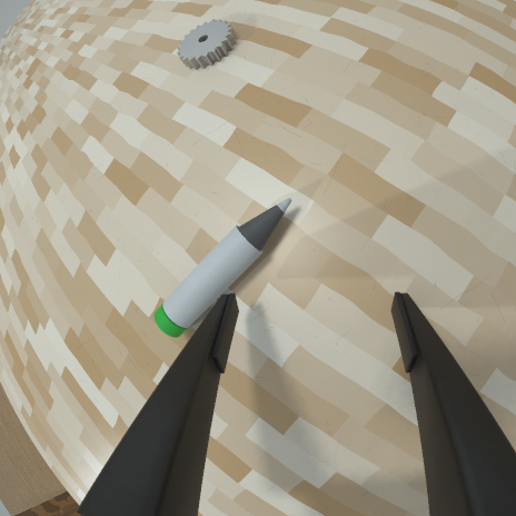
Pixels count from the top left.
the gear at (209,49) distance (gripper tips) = 17.0 centimetres
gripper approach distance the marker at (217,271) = 0.9 centimetres
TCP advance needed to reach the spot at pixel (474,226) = 2.1 centimetres
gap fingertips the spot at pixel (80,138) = 22.9 centimetres
